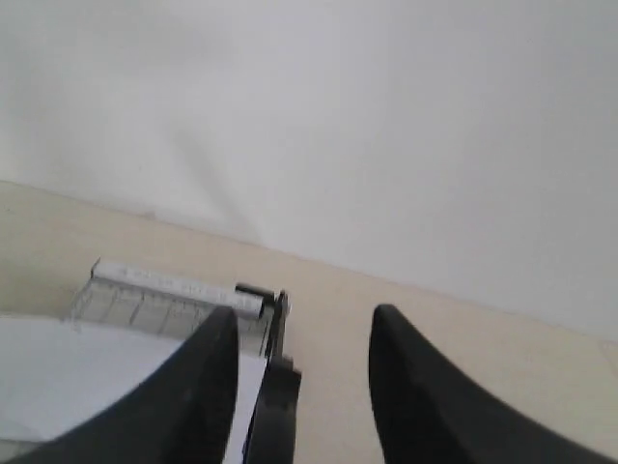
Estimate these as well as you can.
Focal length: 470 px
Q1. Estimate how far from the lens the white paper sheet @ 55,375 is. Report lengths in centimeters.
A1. 36.6cm.

